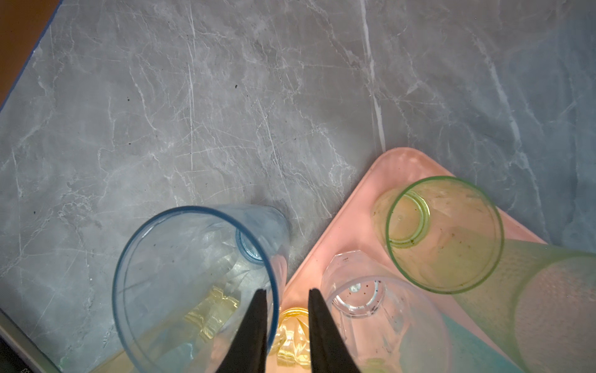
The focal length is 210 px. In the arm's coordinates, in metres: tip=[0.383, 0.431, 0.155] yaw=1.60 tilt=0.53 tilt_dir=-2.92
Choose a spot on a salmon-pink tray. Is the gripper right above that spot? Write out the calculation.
Salmon-pink tray: pixel (404, 165)
Where the gripper would land: (307, 239)
Gap right in the picture ≈ 0.100 m
Gap up in the picture ≈ 0.074 m
Picture right, in the arm's axes = (cos(yaw), sin(yaw)) = (cos(1.60), sin(1.60)) = (-0.029, 1.000)
Picture up, in the arm's axes = (-sin(yaw), cos(yaw)) = (-1.000, -0.029)
Move = gap right * picture right + gap up * picture up = 0.100 * (-0.029, 1.000) + 0.074 * (-1.000, -0.029) = (-0.077, 0.098) m
Target = tip + move = (0.383, 0.431) + (-0.077, 0.098) = (0.306, 0.529) m
Distance to move = sqrt((-0.077)^2 + 0.098^2) = 0.125 m
Lined up (within 0.02 m)? 0.125 >= 0.02, so no
